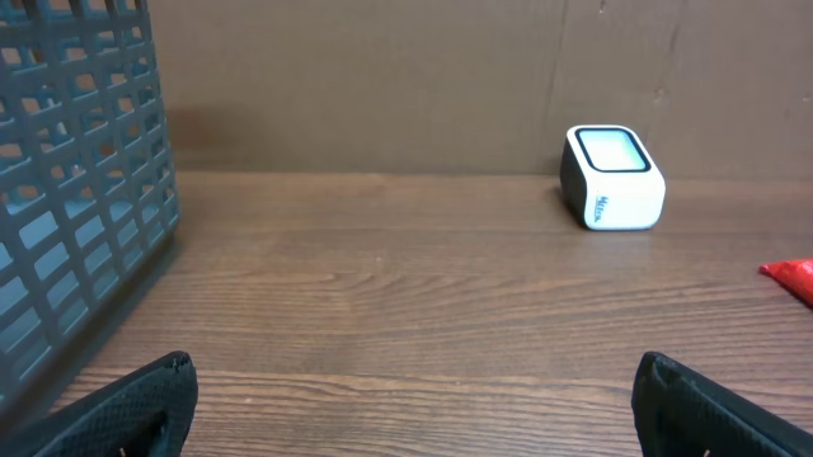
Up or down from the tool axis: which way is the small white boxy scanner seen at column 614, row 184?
down
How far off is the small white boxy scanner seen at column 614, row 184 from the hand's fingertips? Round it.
43cm
